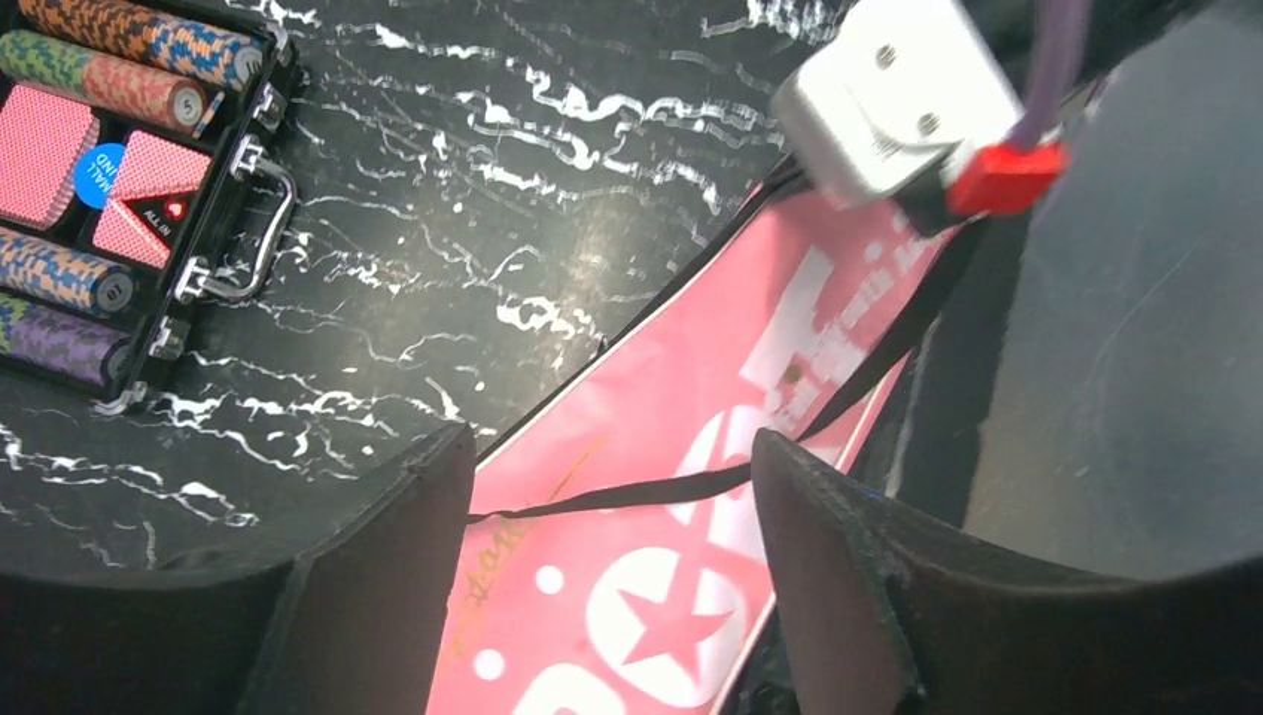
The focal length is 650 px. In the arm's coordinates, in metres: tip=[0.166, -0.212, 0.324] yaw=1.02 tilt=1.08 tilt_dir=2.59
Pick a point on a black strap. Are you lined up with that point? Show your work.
Black strap: pixel (676, 490)
Spot straight below the gripper: (615, 475)
Error right in the image ≈ 0.038 m
Error up in the image ≈ -0.008 m
Image right, in the arm's axes = (cos(yaw), sin(yaw)) = (cos(1.02), sin(1.02)) = (0.523, 0.852)
Image up, in the arm's axes = (-sin(yaw), cos(yaw)) = (-0.852, 0.523)
Move = error right × image right + error up × image up = 0.038 × (0.523, 0.852) + (-0.008) × (-0.852, 0.523) = (0.027, 0.028) m
Goal = tip + move = (0.166, -0.212) + (0.027, 0.028) = (0.193, -0.184) m
Distance to move = √(0.027² + 0.028²) = 0.039 m
Lined up (within 0.02 m)? 0.039 ≥ 0.02, so no
